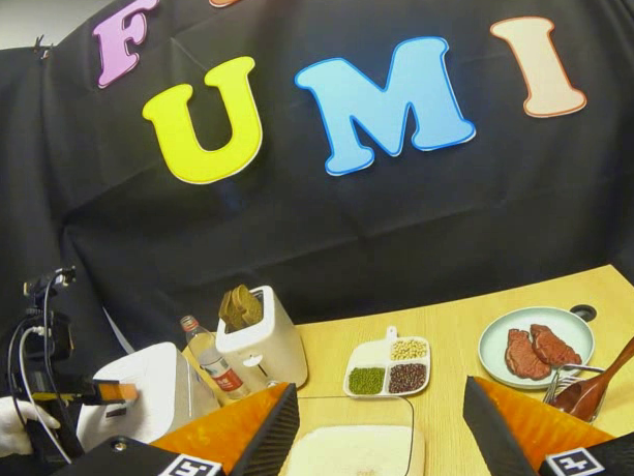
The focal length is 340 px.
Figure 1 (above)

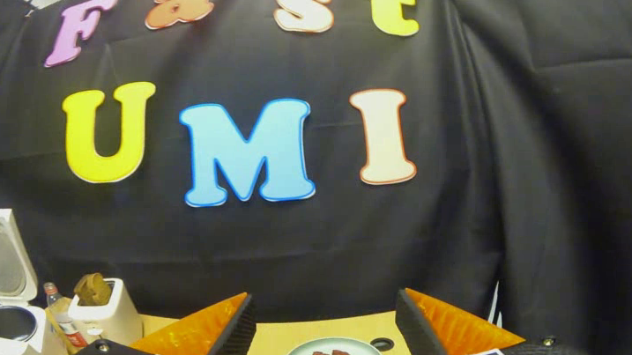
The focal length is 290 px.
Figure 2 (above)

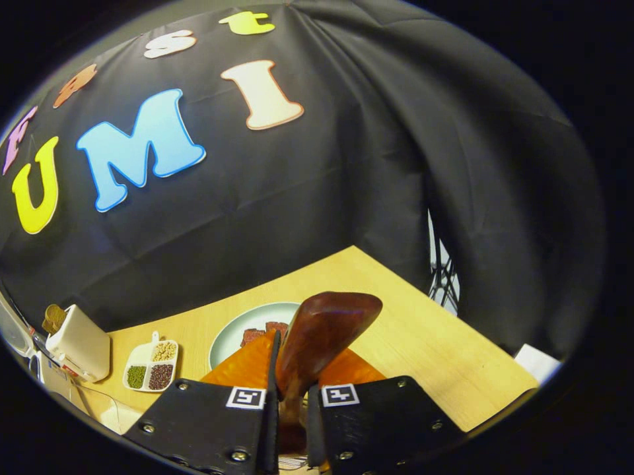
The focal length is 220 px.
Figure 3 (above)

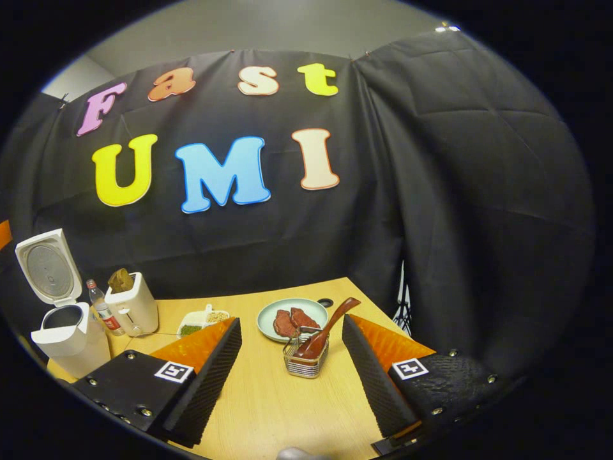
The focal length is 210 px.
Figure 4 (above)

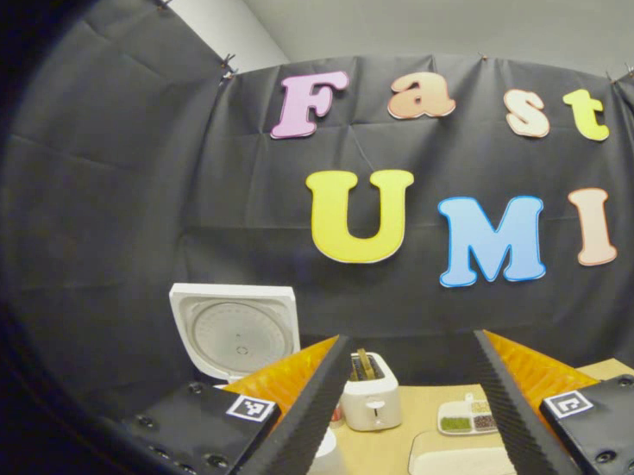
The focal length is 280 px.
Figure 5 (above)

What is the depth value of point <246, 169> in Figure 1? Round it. 30 inches
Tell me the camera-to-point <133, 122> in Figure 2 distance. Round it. 26 inches
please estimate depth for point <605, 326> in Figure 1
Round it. 16 inches
